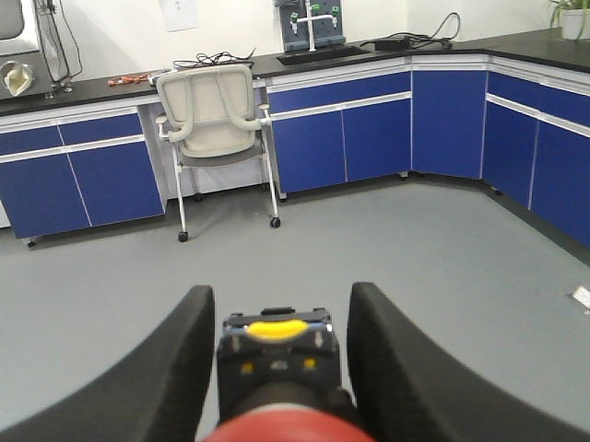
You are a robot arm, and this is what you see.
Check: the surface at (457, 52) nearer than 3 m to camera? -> Yes.
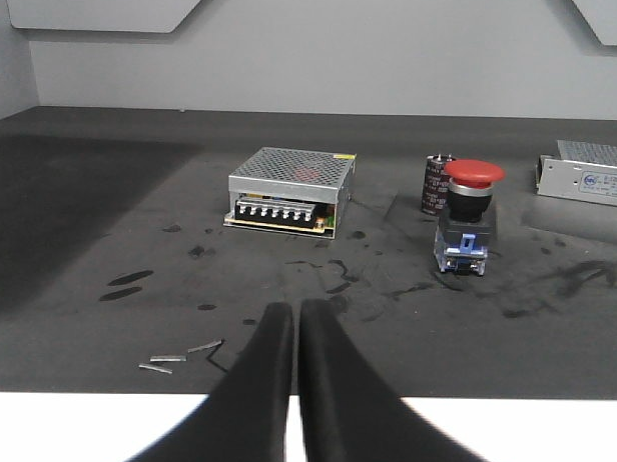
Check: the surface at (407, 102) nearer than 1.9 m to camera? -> Yes.
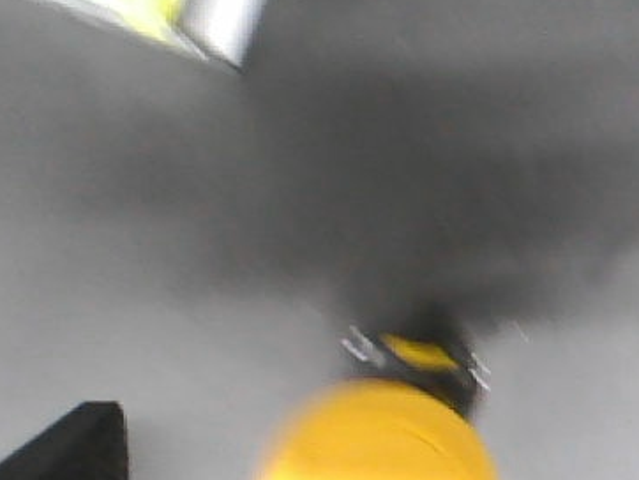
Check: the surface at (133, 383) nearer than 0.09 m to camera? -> No.
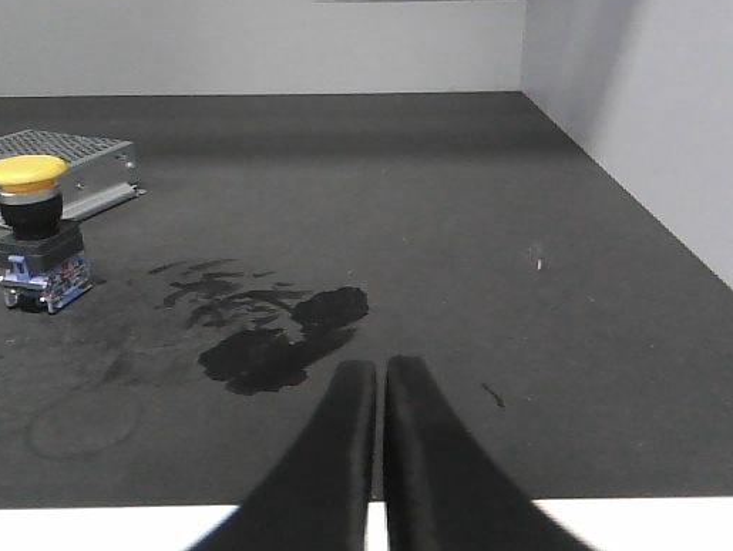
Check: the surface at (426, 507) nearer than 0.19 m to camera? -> Yes.
